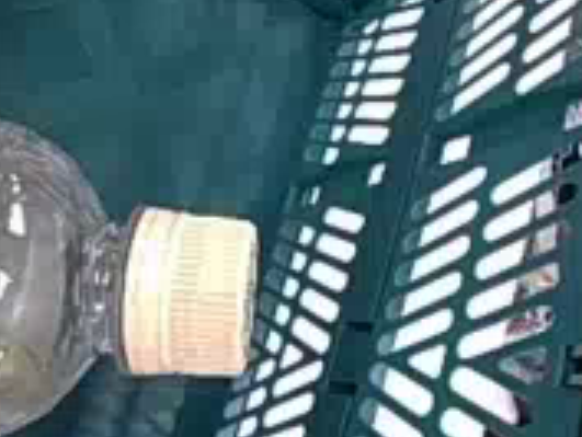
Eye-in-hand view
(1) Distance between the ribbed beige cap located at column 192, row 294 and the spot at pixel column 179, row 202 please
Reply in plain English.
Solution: About 9.1 inches, straight-line.
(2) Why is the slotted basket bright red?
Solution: The slotted basket is dark green, not bright red.
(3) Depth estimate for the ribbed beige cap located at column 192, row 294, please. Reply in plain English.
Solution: Maybe 5.3 inches.
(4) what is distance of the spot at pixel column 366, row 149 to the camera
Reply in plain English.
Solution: Its depth is about 13.2 inches.
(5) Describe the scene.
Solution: A clear bottle with a pale, ribbed cap lies on its side at the left, its cap pointing right. Around it is a dark green plastic basket or crate with rows of slots. Bright light shows through the slots on the right.
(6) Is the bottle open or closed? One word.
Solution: Closed
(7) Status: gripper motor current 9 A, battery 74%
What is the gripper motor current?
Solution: The gripper motor current is 9 A.
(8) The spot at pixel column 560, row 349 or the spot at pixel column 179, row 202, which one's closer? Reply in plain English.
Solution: The nearer one is the spot at pixel column 560, row 349.
